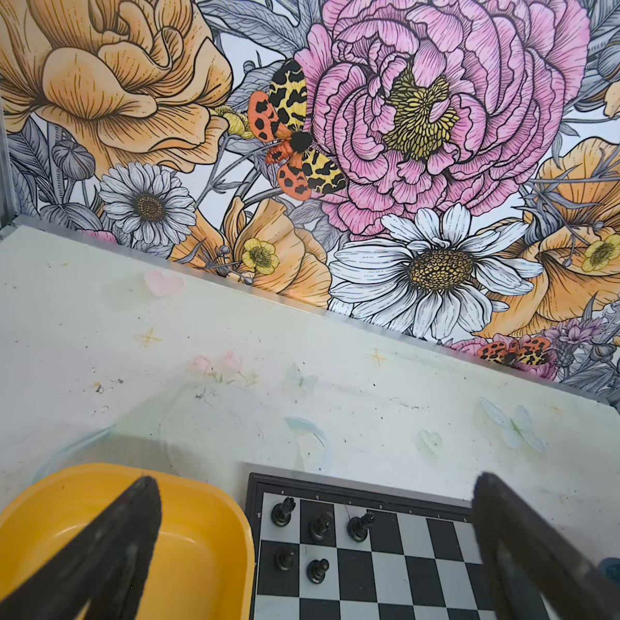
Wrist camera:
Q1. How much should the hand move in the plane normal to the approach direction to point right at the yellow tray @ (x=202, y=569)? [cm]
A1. left by 9.1cm and down by 21.8cm

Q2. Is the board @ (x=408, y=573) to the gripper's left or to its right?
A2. right

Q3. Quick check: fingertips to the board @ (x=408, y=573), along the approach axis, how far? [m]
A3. 0.121m

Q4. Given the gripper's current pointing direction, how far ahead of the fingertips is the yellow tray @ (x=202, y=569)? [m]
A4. 0.098m

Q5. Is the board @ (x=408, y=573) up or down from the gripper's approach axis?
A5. down

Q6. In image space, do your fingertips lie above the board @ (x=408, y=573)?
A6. yes

